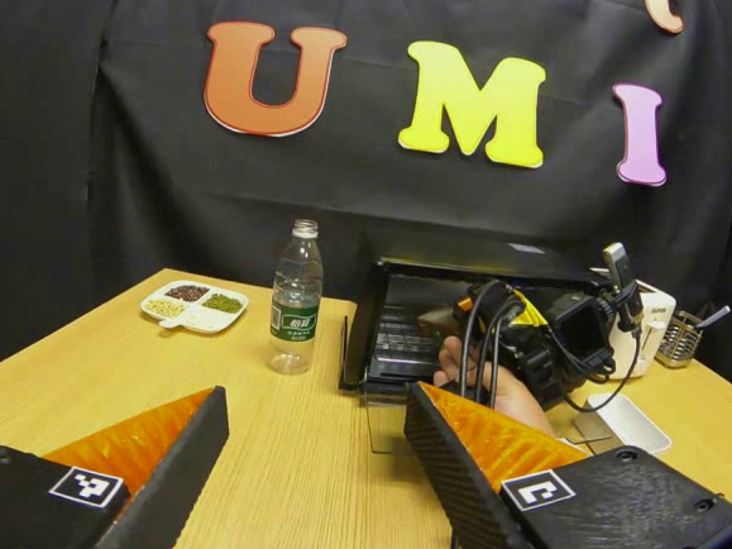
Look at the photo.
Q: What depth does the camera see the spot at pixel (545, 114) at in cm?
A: 84.5 centimeters
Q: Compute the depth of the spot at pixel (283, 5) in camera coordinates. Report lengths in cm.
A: 71.2 centimeters
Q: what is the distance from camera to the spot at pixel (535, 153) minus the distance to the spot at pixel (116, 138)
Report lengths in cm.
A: 12.6 centimeters
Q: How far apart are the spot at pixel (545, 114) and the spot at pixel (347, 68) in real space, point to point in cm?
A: 49.8 centimeters
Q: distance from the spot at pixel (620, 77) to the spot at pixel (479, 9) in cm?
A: 43.9 centimeters
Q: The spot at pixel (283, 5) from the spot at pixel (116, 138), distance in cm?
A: 52.6 centimeters
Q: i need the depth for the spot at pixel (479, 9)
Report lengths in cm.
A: 76.3 centimeters
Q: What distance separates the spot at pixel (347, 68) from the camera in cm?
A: 77.8 centimeters
